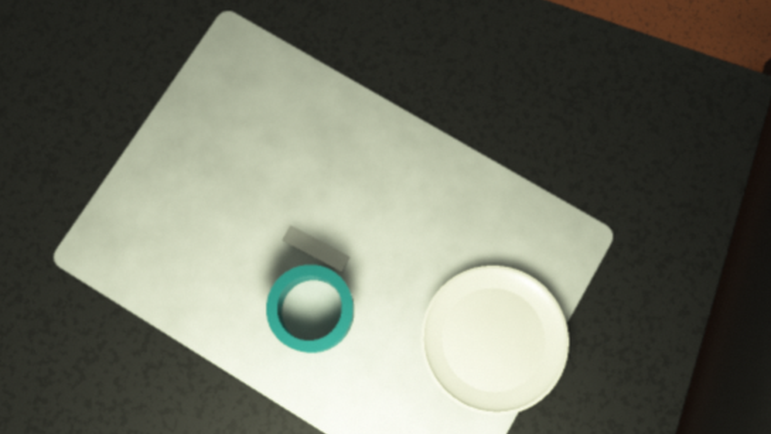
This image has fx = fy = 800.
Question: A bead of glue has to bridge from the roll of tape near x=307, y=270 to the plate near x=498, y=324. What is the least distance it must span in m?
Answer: about 0.084 metres

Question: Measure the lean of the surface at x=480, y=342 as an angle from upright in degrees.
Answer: about 90°

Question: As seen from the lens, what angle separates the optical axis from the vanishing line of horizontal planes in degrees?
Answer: about 79°

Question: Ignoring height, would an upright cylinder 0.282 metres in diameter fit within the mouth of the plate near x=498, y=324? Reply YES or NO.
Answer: NO

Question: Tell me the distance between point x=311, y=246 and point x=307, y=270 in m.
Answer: about 0.056 metres

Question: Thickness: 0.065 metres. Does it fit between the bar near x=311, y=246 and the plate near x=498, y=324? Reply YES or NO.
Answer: YES

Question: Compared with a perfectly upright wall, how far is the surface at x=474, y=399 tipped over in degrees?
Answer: about 68°

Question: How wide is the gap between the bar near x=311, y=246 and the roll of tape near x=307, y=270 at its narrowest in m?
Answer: about 0.008 metres

